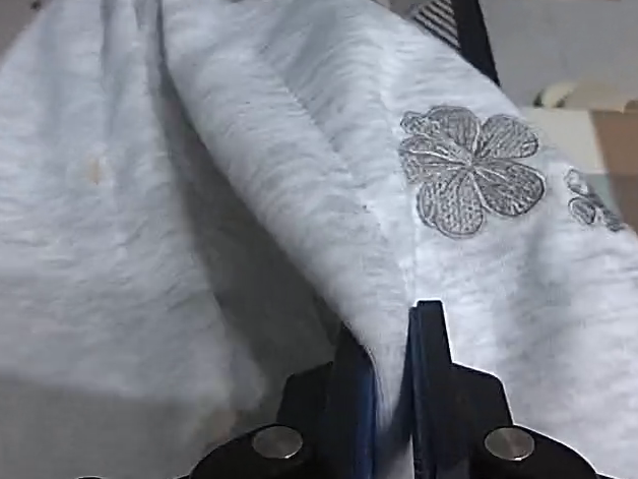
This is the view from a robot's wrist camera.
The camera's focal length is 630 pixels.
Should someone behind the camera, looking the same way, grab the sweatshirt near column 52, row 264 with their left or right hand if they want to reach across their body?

right

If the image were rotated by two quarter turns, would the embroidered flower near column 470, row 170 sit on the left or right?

left

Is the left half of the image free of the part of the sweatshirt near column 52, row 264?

no

